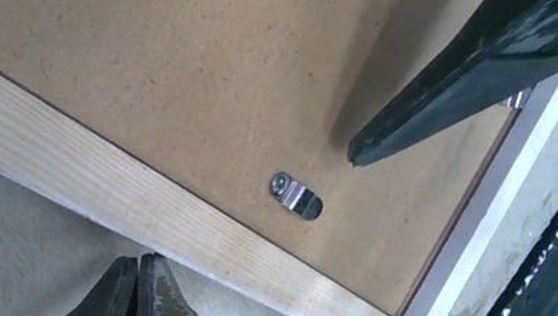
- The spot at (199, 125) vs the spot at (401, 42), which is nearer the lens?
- The spot at (199, 125) is closest.
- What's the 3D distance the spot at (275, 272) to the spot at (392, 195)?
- Around 2 inches, point to point.
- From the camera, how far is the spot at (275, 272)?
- Maybe 7 inches.
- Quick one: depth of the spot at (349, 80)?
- Looks like 7 inches.
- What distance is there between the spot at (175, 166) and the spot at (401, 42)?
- Best guess: 3 inches.
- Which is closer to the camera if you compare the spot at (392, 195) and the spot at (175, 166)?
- The spot at (175, 166) is closer.
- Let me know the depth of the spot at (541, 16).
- Somewhere near 5 inches.
